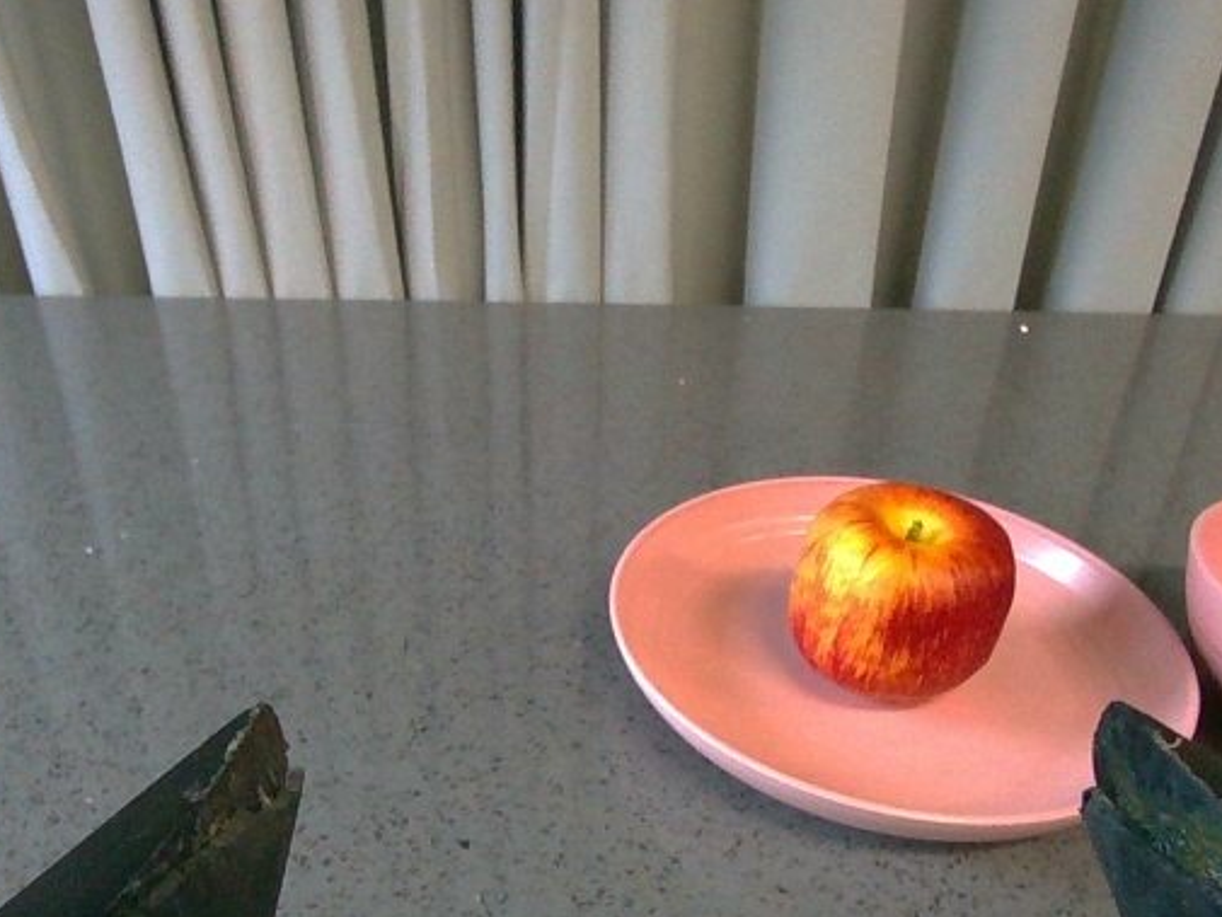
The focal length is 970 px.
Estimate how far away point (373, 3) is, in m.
0.630
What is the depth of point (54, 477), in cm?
47.8
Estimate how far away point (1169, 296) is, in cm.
73.3
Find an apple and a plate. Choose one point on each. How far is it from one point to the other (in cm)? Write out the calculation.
Apple: at (906, 574), depth ≈ 29.3 cm
Plate: at (986, 760), depth ≈ 30.9 cm
Offset in the image plane ≈ 6.8 cm
Depth offset = 30.9 - 29.3 = 1.6 cm
Straight-line distance = sqrt(offset in the image plane^2 + depth offset^2) = sqrt(6.8^2 + 1.6^2) = 7.0 cm
